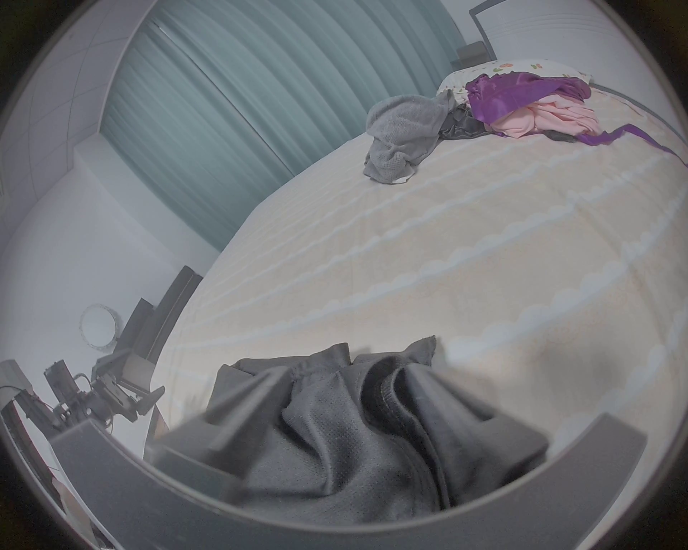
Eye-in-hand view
[request] between the spot at pixel (291, 129) and the spot at pixel (440, 328) which is further from camera
[A] the spot at pixel (291, 129)
[B] the spot at pixel (440, 328)
[reply] [A]
[request] between the spot at pixel (306, 111) and the spot at pixel (386, 199) which is further from camera
[A] the spot at pixel (306, 111)
[B] the spot at pixel (386, 199)
[reply] [A]
[request] between the spot at pixel (244, 363) and the spot at pixel (408, 122) which is further from camera
[A] the spot at pixel (244, 363)
[B] the spot at pixel (408, 122)
[reply] [B]
[request] What's the distance from my viewpoint to the spot at pixel (316, 158)?
[A] 1366 millimetres
[B] 194 millimetres
[C] 372 millimetres
[D] 713 millimetres
[reply] [A]
[request] Please give distance of the spot at pixel (386, 199) from the spot at pixel (306, 111).
[A] 2005 millimetres
[B] 1402 millimetres
[C] 980 millimetres
[reply] [B]
